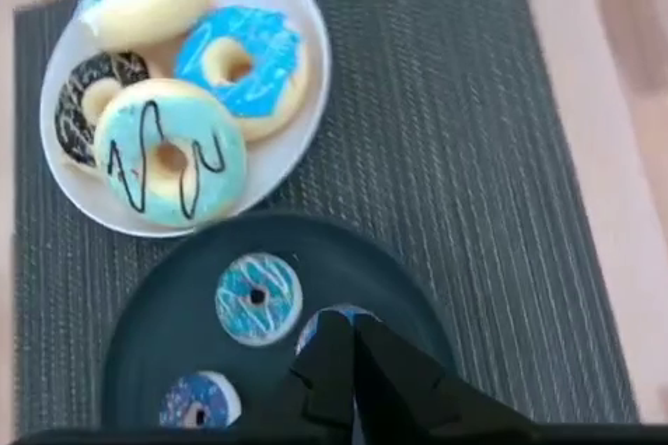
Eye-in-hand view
Using the blue-iced donut at <259, 290> as the origin, is the white plate at <275, 153> up or down along the image's vertical axis? Return JSON.
Answer: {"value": "up"}
Regarding the picture, is the bright blue donut at <251, 25> down or up from the white plate at <275, 153>? Return JSON.
Answer: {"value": "up"}
Is the blue-iced donut at <259, 290> broader than 8 centimeters? Return JSON.
Answer: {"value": false}
